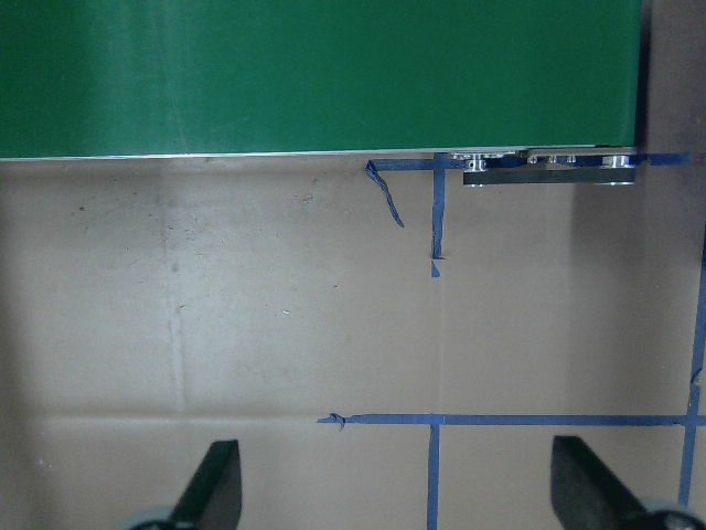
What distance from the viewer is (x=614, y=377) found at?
476mm

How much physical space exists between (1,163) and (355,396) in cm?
39.7

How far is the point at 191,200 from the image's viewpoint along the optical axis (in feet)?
1.55

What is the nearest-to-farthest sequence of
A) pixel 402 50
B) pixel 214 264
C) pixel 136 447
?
pixel 402 50 → pixel 214 264 → pixel 136 447

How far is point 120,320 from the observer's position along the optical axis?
493mm

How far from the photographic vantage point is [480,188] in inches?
17.92

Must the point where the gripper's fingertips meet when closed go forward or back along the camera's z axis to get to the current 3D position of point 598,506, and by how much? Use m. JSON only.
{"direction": "back", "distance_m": 0.043}

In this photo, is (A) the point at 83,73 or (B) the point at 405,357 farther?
(B) the point at 405,357

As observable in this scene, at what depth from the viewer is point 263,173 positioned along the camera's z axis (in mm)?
464

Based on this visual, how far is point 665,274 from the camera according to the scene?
459 mm

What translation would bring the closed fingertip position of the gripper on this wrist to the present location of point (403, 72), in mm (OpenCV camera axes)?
(23, -199, 216)

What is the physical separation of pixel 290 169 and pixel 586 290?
0.948 feet

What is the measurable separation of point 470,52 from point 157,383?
1.338ft

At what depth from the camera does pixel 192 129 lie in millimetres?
389

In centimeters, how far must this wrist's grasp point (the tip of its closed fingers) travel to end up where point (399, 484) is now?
38.0

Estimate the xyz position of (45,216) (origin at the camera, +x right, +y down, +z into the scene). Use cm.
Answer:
(-29.1, -4.5, 48.1)

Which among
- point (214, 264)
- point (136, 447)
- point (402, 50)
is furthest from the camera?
point (136, 447)

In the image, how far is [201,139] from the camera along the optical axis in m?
0.39

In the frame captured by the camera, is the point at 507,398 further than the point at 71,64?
Yes

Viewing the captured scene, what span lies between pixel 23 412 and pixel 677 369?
0.64 m

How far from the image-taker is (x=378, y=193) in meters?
0.46

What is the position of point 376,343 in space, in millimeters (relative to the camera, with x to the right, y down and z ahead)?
(20, 74, 483)

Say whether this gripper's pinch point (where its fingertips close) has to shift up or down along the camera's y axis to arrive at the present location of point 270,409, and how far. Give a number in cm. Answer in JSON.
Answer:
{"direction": "down", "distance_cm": 8.2}

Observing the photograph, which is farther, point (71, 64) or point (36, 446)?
point (36, 446)

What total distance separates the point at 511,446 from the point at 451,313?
0.14 m

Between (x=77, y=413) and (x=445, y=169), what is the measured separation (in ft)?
1.41

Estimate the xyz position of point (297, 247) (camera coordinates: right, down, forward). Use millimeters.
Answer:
(-53, -16, 473)
